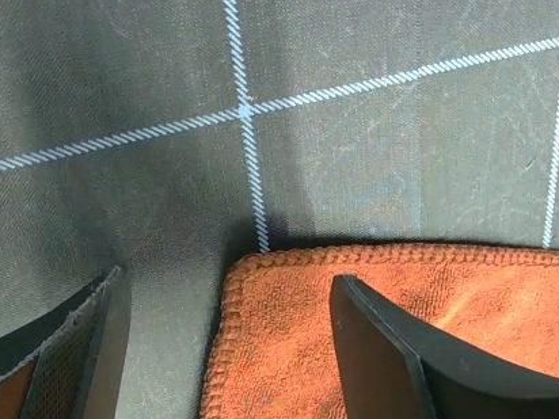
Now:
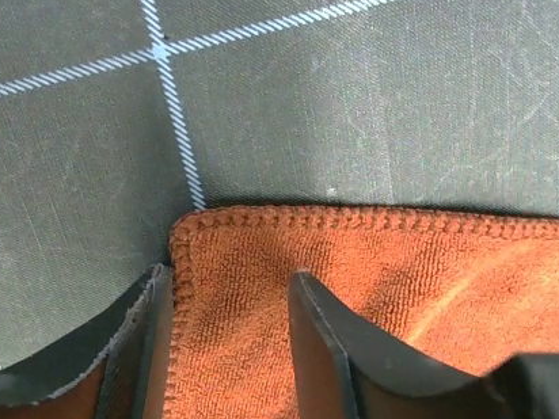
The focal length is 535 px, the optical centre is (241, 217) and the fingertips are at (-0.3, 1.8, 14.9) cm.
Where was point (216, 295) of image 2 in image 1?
[264, 324]
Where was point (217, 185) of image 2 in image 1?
[280, 228]
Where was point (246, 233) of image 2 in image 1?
[294, 270]
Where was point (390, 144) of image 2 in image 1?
[422, 190]
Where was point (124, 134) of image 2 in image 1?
[205, 184]
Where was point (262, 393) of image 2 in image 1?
[293, 406]
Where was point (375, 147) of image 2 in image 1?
[411, 193]
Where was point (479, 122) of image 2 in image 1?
[491, 172]
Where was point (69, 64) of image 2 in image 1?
[164, 121]
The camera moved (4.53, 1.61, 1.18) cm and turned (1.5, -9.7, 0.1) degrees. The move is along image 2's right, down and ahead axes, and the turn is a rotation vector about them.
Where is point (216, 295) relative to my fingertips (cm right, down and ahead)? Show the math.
Same point in image 1: (264, 324)
Lens distortion: small
Corrected for the turn = (264, 324) rotated by (-1.5, 9.7, -0.1) degrees = (357, 341)
Shift in x = 357 - 216 = 141 px
Pixels from centre = 357 - 241 = 116 px
Depth = (focal length × move right - pixels from centre × move ahead) / shift = (535 × 4.53 - 116 × 1.18) / 141 = (2423.55 - 136.88) / 141 = 2286.67 / 141 = 16.2 cm
Right of the camera = (x - centre x) × depth / focal length = (216 - 241) × 16.2 / 535 = -0.8 cm
Down from the camera = (y - centre y) × depth / focal length = (295 - 217) × 16.2 / 535 = 2.4 cm
Offset = (right, down, depth) - fingertips = (-0.8, 2.4, 16.2) - (-0.3, 1.8, 14.9) = (-0.5, 0.6, 1.3) cm
Would closing now pinch that exact spot? maybe
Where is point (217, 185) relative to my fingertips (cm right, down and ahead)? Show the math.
Same point in image 1: (280, 228)
Lens distortion: small
Corrected for the turn = (280, 228) rotated by (-1.5, 9.7, -0.1) degrees = (373, 242)
Shift in x = 373 - 217 = 156 px
Pixels from centre = 373 - 241 = 132 px
Depth = (focal length × move right - pixels from centre × move ahead) / shift = (535 × 4.53 - 132 × 1.18) / 156 = (2423.55 - 155.76) / 156 = 2267.79 / 156 = 14.5 cm
Right of the camera = (x - centre x) × depth / focal length = (217 - 241) × 14.5 / 535 = -0.7 cm
Down from the camera = (y - centre y) × depth / focal length = (185 - 217) × 14.5 / 535 = -0.9 cm
Offset = (right, down, depth) - fingertips = (-0.7, -0.9, 14.5) - (-0.3, 1.8, 14.9) = (-0.4, -2.7, -0.4) cm
Would closing now pinch that exact spot? no
